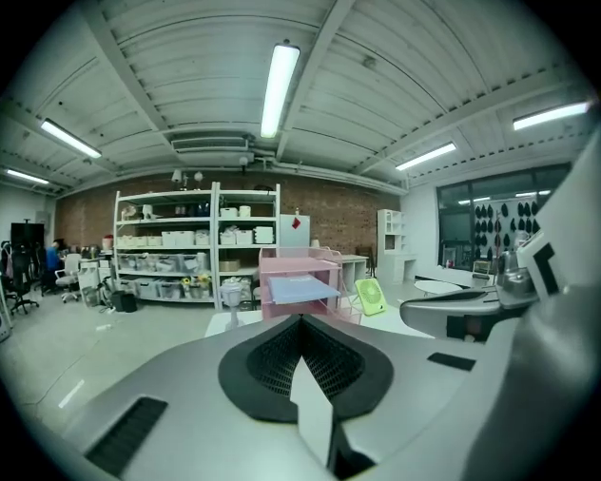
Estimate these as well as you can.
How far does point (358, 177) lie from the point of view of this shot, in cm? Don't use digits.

Two hundred ninety-six centimetres.

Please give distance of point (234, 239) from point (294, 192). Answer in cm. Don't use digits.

One hundred sixty-one centimetres.

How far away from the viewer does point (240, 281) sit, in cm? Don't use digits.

Two hundred five centimetres.

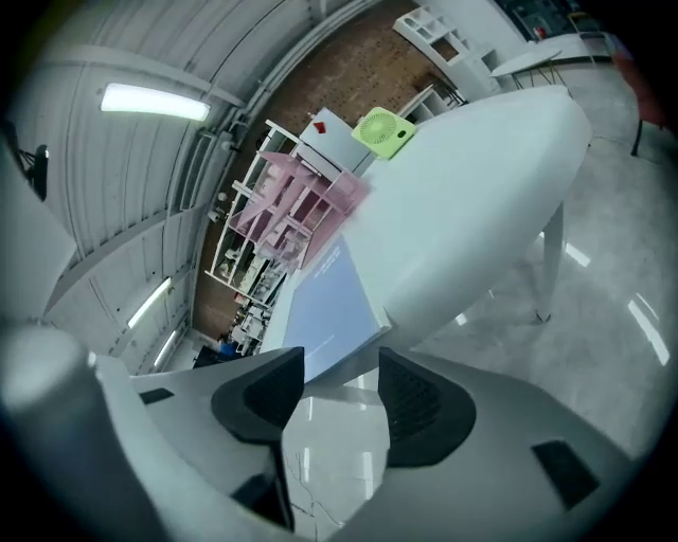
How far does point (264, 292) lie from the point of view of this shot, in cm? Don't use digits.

Three hundred fourteen centimetres.

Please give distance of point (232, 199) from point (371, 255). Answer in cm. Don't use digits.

Three hundred fifty centimetres.

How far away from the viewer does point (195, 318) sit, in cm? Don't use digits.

Four hundred sixty-one centimetres.

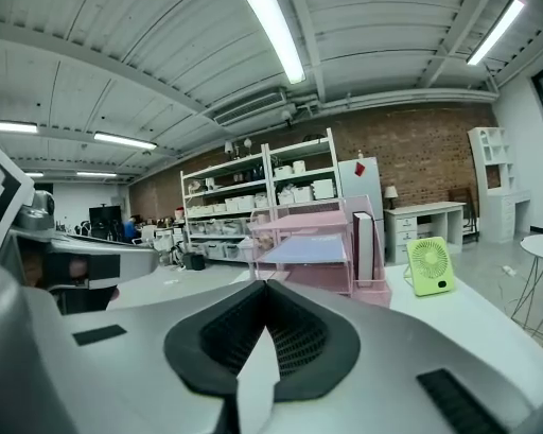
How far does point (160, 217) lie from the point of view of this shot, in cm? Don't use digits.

Four hundred forty-three centimetres.

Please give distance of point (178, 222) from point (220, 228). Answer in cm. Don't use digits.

One hundred forty-two centimetres.

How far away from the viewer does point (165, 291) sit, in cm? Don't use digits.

Two hundred centimetres.

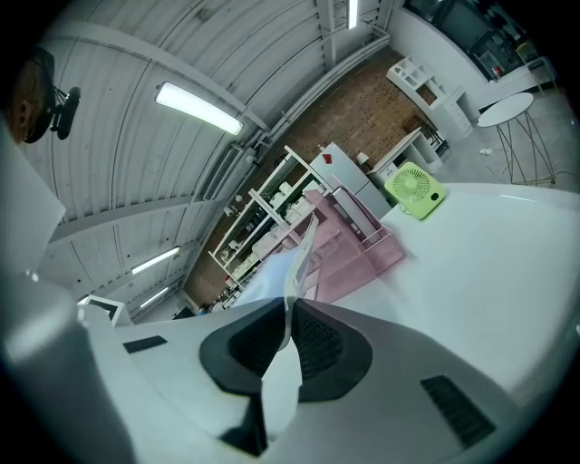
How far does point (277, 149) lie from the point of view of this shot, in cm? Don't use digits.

Two hundred sixty-five centimetres.

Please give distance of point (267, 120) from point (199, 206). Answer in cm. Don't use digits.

Two hundred forty-eight centimetres.

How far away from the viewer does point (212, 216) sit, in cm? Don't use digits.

Three hundred sixty-five centimetres.

